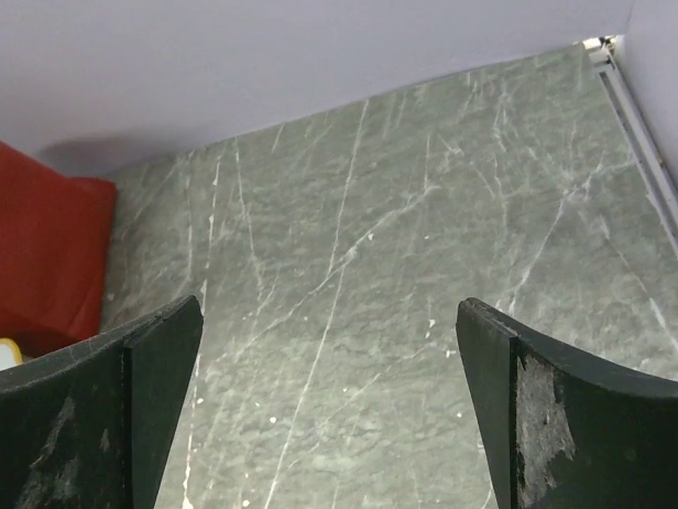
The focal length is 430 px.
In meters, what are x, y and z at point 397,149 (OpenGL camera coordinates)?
(0.088, 0.157, -0.644)

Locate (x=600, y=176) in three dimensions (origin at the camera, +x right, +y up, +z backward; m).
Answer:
(0.324, 0.096, -0.528)

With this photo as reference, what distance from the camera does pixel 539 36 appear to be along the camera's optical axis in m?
0.618

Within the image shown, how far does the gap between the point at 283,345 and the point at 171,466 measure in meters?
0.207

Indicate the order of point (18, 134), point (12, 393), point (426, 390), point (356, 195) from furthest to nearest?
point (18, 134) → point (356, 195) → point (426, 390) → point (12, 393)

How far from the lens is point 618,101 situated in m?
0.565

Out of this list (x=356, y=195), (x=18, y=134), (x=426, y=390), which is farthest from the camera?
(x=18, y=134)

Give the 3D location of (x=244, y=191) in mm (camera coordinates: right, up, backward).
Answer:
(-153, 103, -708)

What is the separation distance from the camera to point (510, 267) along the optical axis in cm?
51.7

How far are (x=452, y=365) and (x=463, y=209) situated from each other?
203mm

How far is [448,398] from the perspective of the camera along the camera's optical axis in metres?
0.478

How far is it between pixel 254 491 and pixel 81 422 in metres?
0.486

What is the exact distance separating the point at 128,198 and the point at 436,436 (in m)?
0.663

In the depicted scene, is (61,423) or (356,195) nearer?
(61,423)

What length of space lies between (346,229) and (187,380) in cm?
48.4

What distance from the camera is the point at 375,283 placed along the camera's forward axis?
1.853 ft

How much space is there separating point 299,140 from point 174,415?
24.90 inches

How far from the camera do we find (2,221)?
0.524m

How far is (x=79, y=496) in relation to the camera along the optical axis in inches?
3.32

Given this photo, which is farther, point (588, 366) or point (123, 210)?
point (123, 210)

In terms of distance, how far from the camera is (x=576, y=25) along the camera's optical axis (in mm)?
602

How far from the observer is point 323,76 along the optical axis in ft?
2.213

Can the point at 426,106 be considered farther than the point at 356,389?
Yes
